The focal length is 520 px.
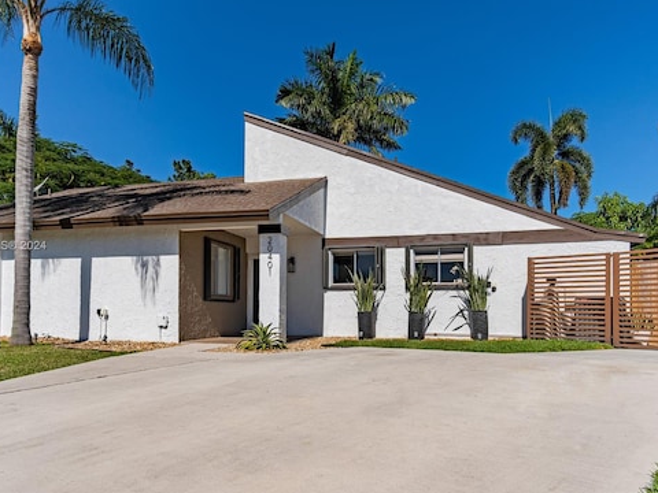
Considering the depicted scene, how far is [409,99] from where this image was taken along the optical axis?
26.7 m

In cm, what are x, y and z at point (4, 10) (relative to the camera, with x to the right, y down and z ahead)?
(-703, -512, 1104)

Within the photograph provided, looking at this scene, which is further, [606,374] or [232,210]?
[232,210]

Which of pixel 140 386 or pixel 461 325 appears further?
pixel 461 325

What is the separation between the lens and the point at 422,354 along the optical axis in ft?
30.2

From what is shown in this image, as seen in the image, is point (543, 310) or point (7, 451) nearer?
point (7, 451)

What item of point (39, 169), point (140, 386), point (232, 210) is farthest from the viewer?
point (39, 169)

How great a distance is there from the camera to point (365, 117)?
2646cm

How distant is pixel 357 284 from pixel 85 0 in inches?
346

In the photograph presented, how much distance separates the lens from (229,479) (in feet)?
11.0

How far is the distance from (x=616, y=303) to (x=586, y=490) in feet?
28.8

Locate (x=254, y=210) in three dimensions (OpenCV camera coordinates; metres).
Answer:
(-1.51, -0.73, 10.42)

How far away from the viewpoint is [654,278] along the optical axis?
1069 cm

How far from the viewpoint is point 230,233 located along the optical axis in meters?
13.5

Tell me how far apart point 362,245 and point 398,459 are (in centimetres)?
974

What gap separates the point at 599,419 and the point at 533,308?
292 inches

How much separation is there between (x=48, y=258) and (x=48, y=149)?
19115 millimetres

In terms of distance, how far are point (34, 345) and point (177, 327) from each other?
9.08ft

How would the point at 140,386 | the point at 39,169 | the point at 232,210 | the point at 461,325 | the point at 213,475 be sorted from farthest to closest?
1. the point at 39,169
2. the point at 461,325
3. the point at 232,210
4. the point at 140,386
5. the point at 213,475

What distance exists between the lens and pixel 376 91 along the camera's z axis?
89.2 ft

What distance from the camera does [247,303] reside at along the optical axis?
14595 millimetres

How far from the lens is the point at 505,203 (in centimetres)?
1252

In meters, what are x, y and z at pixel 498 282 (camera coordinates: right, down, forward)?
(4.00, 0.86, 12.51)
